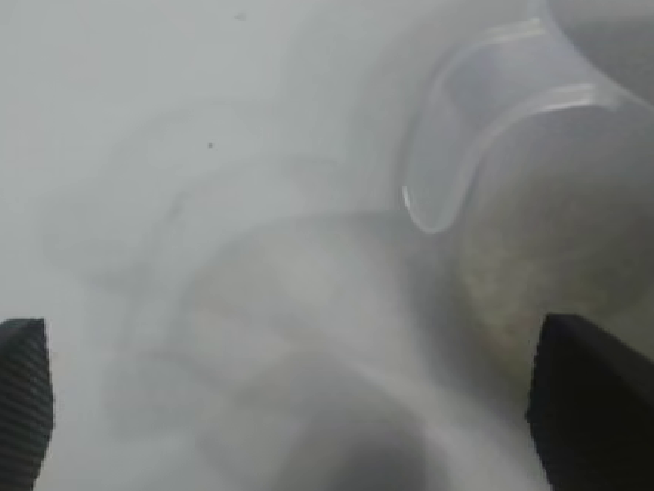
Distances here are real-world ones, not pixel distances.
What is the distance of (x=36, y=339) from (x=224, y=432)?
0.045m

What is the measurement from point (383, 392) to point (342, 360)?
0.011m

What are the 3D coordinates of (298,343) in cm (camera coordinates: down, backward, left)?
(2.1, -16.2, 0.6)

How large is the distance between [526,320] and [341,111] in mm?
79

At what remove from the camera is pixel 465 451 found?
0.153 metres

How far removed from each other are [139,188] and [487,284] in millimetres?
84

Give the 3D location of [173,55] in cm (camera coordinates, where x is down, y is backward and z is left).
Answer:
(-5.5, -21.7, 4.4)

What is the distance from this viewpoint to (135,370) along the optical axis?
0.153 m

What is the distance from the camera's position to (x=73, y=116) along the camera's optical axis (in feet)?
0.639

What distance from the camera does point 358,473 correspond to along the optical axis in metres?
0.147

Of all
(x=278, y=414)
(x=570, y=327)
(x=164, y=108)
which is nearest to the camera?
(x=570, y=327)

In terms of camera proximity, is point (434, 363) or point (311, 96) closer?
point (434, 363)

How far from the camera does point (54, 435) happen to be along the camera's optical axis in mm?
142

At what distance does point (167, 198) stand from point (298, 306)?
0.042 metres

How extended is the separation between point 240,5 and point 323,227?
0.093 meters

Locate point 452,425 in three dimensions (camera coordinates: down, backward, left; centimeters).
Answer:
(3.5, -15.6, -2.5)

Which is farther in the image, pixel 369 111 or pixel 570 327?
pixel 369 111

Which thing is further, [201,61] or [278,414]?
[201,61]

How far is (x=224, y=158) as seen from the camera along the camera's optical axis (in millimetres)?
193

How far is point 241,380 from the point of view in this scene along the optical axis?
0.508 ft

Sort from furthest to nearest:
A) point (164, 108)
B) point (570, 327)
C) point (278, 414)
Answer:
point (164, 108) > point (278, 414) > point (570, 327)

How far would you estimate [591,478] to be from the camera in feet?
0.355

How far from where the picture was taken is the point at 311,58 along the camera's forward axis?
0.738 feet
